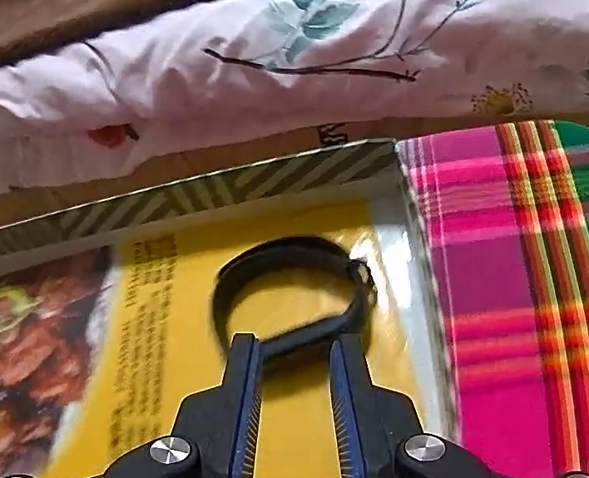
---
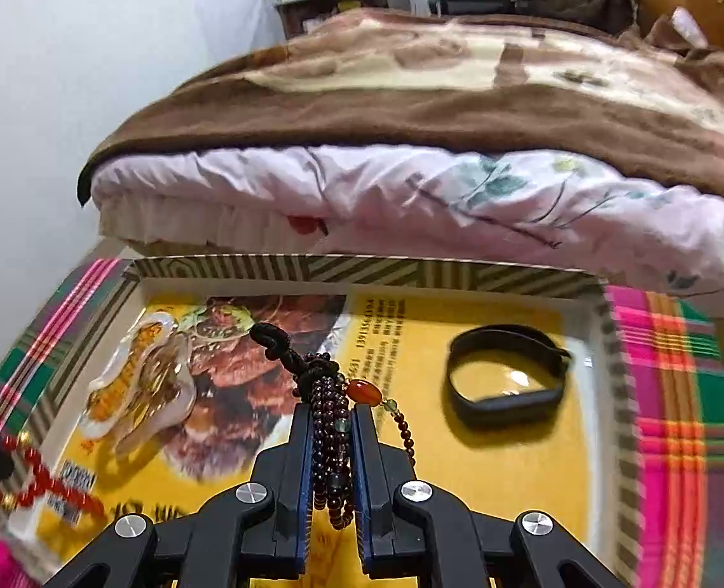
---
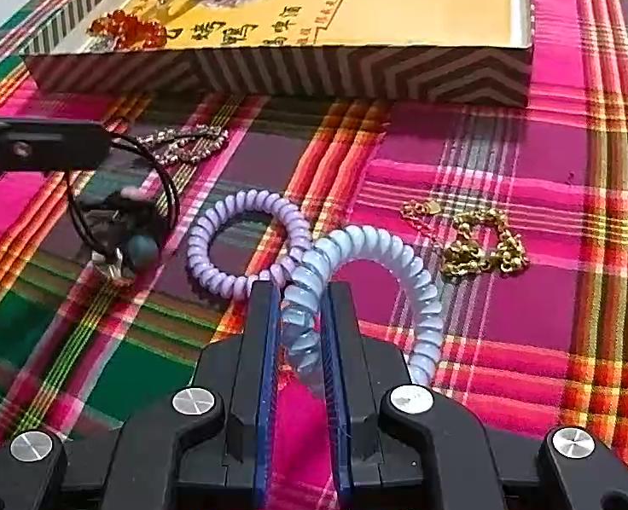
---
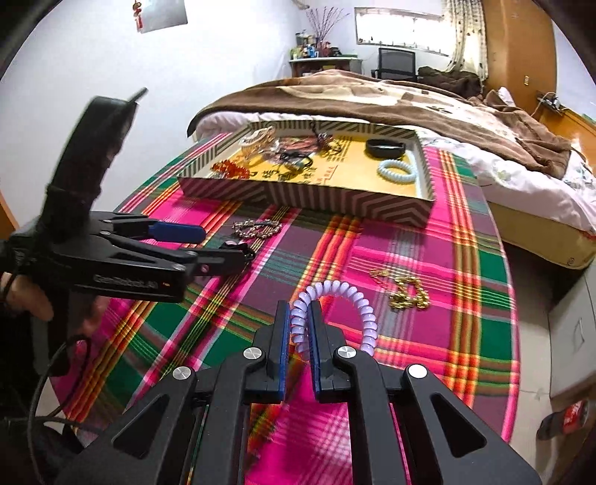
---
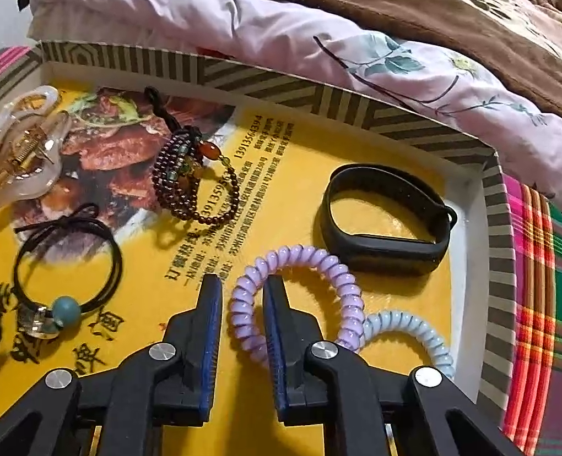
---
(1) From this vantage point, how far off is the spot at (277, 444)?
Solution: 4.2 inches
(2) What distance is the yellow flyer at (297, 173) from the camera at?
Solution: 6.9 inches
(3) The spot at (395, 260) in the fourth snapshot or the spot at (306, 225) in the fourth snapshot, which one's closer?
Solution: The spot at (395, 260) in the fourth snapshot
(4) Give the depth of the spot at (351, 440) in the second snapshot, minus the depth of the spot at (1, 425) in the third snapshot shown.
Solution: -3.2 inches
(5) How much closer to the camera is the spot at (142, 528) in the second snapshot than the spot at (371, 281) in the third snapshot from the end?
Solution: 5.5 inches
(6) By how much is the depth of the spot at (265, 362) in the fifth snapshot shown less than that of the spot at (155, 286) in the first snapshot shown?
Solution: 4.7 inches
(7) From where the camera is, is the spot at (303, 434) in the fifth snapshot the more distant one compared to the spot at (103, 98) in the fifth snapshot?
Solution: No
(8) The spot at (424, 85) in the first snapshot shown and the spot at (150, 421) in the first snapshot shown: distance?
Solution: 13.5 inches
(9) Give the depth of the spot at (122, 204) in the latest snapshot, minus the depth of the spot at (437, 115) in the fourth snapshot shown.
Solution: -21.1 inches
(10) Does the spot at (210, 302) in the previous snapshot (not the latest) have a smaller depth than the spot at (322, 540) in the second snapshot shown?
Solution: No
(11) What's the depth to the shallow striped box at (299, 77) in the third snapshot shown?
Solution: 10.0 inches
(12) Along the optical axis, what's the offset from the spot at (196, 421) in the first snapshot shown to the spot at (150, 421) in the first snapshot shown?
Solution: 4.3 inches
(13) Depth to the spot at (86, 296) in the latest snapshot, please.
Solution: 5.0 inches
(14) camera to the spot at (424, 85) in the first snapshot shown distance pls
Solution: 16.3 inches
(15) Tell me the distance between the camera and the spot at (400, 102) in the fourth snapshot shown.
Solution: 31.6 inches
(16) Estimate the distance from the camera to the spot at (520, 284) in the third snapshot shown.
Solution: 7.2 inches
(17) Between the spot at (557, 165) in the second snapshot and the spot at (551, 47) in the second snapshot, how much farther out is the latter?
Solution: 19.6 inches
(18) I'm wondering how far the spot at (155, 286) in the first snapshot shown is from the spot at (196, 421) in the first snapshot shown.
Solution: 6.1 inches
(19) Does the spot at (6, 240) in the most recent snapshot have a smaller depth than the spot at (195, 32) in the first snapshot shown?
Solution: Yes
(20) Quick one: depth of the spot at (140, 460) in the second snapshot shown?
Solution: 7.2 inches
